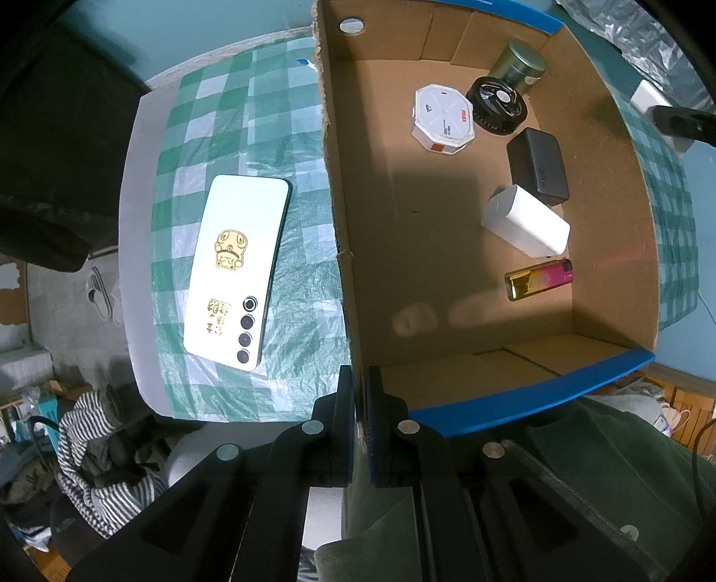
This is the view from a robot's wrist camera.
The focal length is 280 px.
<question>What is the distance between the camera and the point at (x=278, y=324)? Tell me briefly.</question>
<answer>The camera depth at the point at (x=278, y=324) is 21.7 cm.</answer>
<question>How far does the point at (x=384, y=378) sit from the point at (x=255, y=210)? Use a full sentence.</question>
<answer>The 3D distance between the point at (x=255, y=210) and the point at (x=384, y=378) comes to 16.6 cm.</answer>
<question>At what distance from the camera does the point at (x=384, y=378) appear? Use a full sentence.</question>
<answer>The point at (x=384, y=378) has a depth from the camera of 19.0 cm.</answer>
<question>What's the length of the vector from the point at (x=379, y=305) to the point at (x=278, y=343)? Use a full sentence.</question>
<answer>The distance of the point at (x=379, y=305) from the point at (x=278, y=343) is about 8.8 cm.</answer>
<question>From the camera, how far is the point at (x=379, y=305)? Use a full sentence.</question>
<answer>In camera coordinates, the point at (x=379, y=305) has a depth of 21.4 cm.</answer>
